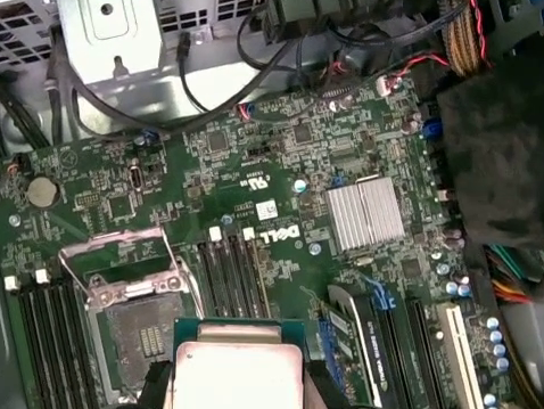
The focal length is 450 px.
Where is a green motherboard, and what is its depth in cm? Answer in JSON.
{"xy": [248, 194], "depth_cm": 30.8}
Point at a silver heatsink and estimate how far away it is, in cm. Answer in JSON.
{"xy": [364, 207], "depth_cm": 30.1}
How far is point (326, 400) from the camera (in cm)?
12.5
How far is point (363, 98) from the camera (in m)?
0.312
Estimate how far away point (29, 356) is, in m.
0.298
